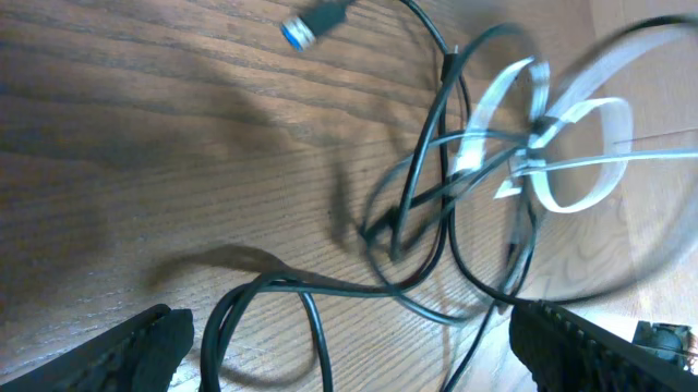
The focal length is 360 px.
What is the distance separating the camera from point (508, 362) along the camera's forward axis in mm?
313

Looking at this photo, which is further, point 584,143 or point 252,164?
point 584,143

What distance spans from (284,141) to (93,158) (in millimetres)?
79

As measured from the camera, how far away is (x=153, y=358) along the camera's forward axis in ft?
0.270

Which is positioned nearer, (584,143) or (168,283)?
(168,283)

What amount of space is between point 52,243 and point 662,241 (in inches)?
39.28

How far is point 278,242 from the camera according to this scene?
0.541 feet

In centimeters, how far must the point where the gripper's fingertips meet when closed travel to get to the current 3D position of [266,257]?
7.5

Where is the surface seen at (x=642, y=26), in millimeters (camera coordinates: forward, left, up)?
(707, -586, 343)

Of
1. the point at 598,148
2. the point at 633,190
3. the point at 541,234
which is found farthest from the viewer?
the point at 633,190

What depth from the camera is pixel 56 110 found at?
113mm

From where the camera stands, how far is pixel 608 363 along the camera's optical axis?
0.067 metres

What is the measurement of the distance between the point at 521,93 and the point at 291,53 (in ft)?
1.073

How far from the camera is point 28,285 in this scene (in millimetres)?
104

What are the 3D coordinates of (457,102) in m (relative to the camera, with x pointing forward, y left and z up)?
(0.301, -0.089, 0.080)

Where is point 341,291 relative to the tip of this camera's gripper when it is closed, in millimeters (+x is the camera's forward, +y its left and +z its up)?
(84, 4, -14)

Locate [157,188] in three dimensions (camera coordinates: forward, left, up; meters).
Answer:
(0.132, 0.073, 0.003)

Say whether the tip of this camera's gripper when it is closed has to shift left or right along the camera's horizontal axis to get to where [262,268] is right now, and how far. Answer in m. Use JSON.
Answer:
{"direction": "left", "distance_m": 0.039}

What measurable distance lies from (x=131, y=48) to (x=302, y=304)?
0.128 meters

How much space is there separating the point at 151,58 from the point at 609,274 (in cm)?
74.3

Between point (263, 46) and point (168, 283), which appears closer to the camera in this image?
point (168, 283)

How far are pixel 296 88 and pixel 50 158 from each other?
10.7 centimetres

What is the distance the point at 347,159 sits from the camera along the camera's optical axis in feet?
0.665

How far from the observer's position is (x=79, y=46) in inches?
4.71

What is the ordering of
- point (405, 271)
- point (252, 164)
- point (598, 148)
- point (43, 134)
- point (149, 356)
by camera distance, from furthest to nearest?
point (598, 148)
point (405, 271)
point (252, 164)
point (43, 134)
point (149, 356)

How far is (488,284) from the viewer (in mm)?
301

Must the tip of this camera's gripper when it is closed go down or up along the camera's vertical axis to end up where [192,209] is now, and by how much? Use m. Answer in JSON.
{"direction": "up", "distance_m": 0.029}
